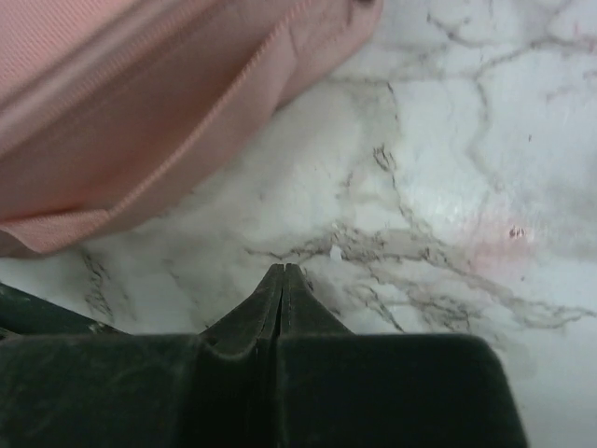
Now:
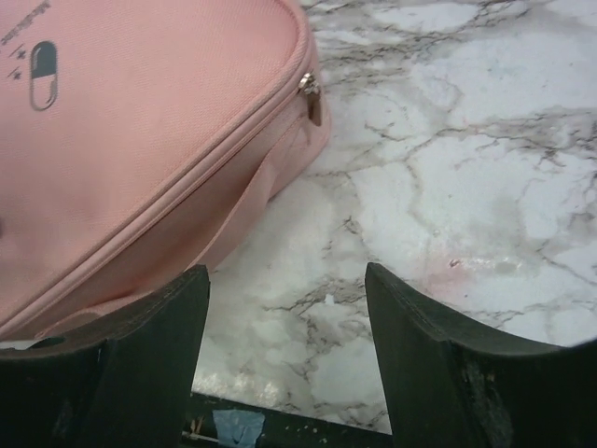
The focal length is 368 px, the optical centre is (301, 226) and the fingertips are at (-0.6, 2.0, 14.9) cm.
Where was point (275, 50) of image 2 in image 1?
out of view
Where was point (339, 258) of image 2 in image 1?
[358, 200]
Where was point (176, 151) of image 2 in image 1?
out of view
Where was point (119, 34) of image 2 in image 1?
out of view
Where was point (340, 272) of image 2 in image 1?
[356, 219]
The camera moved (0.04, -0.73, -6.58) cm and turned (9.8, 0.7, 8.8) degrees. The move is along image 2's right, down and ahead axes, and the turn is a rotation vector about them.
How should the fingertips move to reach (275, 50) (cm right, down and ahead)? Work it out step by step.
Match in image 1: out of view, so can't triangulate
Estimated depth ≈ 16.9 cm
Right of the camera = (x - centre x) × depth / focal length = (275 - 301) × 16.9 / 368 = -1.2 cm
Down from the camera = (y - centre y) × depth / focal length = (50 - 226) × 16.9 / 368 = -8.1 cm
Offset = (right, down, depth) - fingertips = (-1.2, -8.1, 16.9) - (-0.6, 2.0, 14.9) = (-0.6, -10.1, 2.0) cm
Between the fingers? no
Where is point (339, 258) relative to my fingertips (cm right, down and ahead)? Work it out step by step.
Match in image 1: (358, 200)
Lens distortion: small
With the camera's turn undone = (358, 200) rotated by (-9.8, -0.7, -8.8) degrees = (354, 255)
Shift in x = 354 - 339 = 15 px
Pixels from centre = 354 - 301 = 53 px
Depth = (focal length × move right - pixels from centre × move ahead) / shift = (368 × 0.04 - 53 × (-6.58)) / 15 = (14.72 - (-348.74)) / 15 = 363.46 / 15 = 24.2 cm
Right of the camera = (x - centre x) × depth / focal length = (339 - 301) × 24.2 / 368 = 2.5 cm
Down from the camera = (y - centre y) × depth / focal length = (258 - 226) × 24.2 / 368 = 2.1 cm
Offset = (right, down, depth) - fingertips = (2.5, 2.1, 24.2) - (-0.6, 2.0, 14.9) = (3.1, 0.1, 9.3) cm
Between the fingers? no
